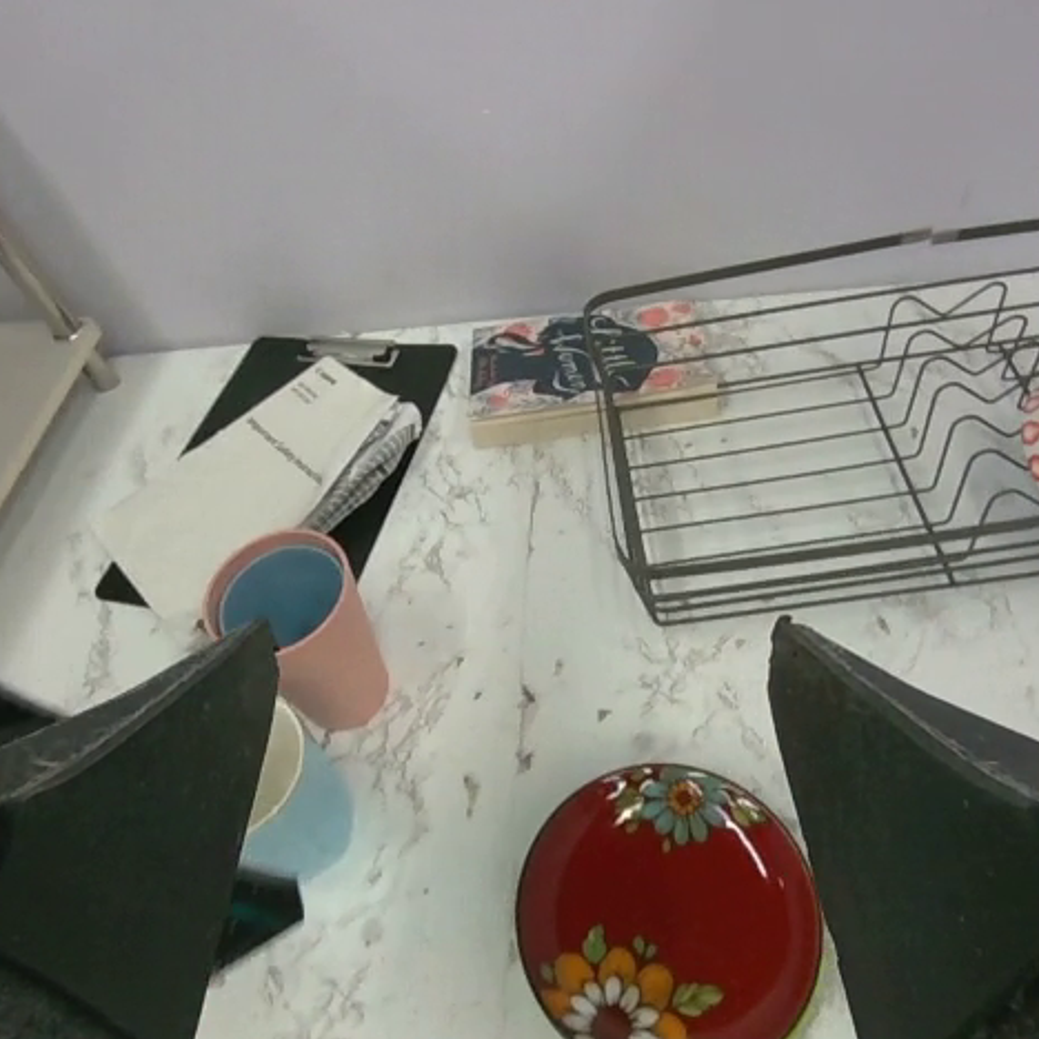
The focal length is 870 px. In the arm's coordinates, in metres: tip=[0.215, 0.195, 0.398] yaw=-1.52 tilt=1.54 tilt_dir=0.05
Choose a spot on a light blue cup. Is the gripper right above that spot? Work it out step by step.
Light blue cup: pixel (303, 818)
Spot straight below the gripper: (660, 1016)
Error right in the image: about -0.174 m
Error up in the image: about 0.089 m
Image right, in the arm's axes = (cos(yaw), sin(yaw)) = (cos(-1.52), sin(-1.52)) = (0.051, -0.999)
Image up, in the arm's axes = (-sin(yaw), cos(yaw)) = (0.999, 0.051)
Move = error right * image right + error up * image up = -0.174 * (0.051, -0.999) + 0.089 * (0.999, 0.051) = (0.080, 0.178) m
New position = tip + move = (0.215, 0.195) + (0.080, 0.178) = (0.295, 0.373) m
Length of the move = sqrt(0.080^2 + 0.178^2) = 0.195 m
Lined up (within 0.02 m)? 0.195 >= 0.02, so no
